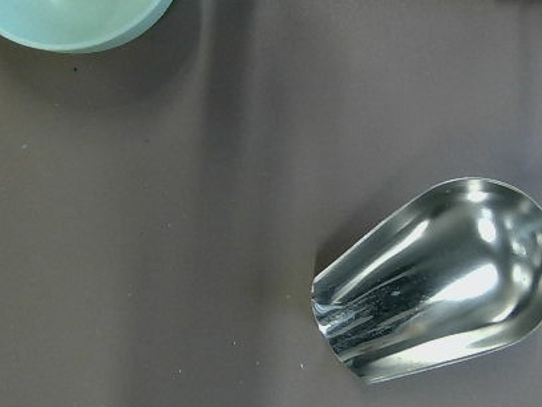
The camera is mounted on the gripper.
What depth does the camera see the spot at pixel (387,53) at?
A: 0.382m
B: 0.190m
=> A: 0.382m
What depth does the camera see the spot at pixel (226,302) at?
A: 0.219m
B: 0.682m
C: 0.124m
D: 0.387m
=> D: 0.387m
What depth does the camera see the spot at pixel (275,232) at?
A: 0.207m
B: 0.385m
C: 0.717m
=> B: 0.385m
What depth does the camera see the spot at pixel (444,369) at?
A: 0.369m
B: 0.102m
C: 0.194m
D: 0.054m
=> A: 0.369m
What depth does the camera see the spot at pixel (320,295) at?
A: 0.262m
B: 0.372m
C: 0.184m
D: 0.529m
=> B: 0.372m
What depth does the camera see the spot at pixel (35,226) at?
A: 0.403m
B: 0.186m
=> A: 0.403m
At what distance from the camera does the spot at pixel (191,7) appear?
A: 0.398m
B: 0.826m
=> A: 0.398m
